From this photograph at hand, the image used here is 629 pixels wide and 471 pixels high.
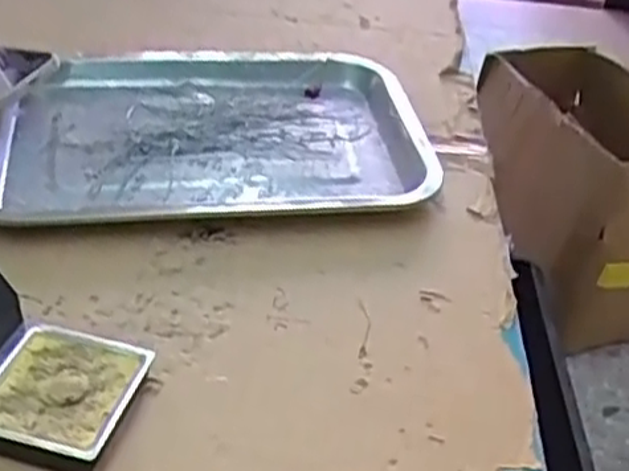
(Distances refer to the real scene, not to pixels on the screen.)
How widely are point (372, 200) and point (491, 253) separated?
0.277 ft

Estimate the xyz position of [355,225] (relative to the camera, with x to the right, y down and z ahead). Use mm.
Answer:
(26, -6, 549)

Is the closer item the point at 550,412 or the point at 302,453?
the point at 302,453

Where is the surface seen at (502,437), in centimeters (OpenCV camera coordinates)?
(9.6, 10.3, 43.5)

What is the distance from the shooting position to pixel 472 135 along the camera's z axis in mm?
645

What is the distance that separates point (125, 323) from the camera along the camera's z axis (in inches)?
18.75

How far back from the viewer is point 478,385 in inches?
18.21

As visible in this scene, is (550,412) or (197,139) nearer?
(197,139)

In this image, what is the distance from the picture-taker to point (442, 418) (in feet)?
1.436

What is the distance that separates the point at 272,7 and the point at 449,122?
232 millimetres

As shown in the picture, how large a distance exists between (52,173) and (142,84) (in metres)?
0.138

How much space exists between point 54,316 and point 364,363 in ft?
0.561

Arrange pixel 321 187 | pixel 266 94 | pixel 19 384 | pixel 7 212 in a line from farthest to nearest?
pixel 266 94 → pixel 321 187 → pixel 7 212 → pixel 19 384

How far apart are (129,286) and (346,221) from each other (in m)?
0.141

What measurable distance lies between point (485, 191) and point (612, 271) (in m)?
0.900

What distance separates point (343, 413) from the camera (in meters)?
0.441

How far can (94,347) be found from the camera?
1.432 ft

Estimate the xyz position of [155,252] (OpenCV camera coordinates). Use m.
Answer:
(-0.095, 0.010, 0.518)

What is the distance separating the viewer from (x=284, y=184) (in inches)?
23.03

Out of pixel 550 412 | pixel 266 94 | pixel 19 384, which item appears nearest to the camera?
pixel 19 384

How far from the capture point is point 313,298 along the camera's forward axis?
1.624 feet

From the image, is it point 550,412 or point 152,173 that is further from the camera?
point 550,412

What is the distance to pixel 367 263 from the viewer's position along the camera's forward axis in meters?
0.521
